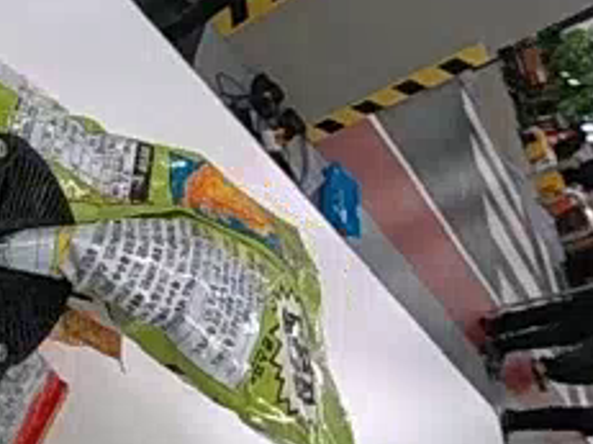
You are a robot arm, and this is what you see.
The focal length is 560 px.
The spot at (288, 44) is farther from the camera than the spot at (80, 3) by 6 feet.
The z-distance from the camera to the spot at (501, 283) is 17 feet.
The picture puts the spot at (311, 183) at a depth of 8 feet.
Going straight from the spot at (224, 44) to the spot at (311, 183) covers 2 feet.
